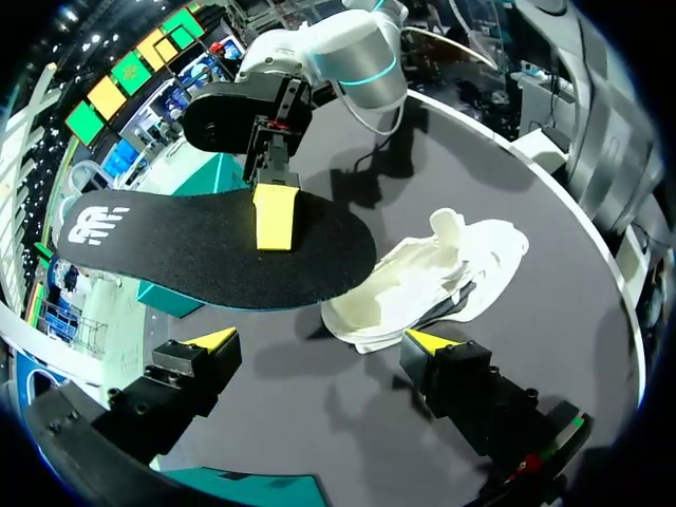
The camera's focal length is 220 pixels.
estimated depth of the point at 148,182 (mm):
3629
estimated depth of the point at 418,249 (mm):
235
estimated depth of the insole located at 180,248 (mm):
106
estimated depth of the point at 282,340 (mm):
349
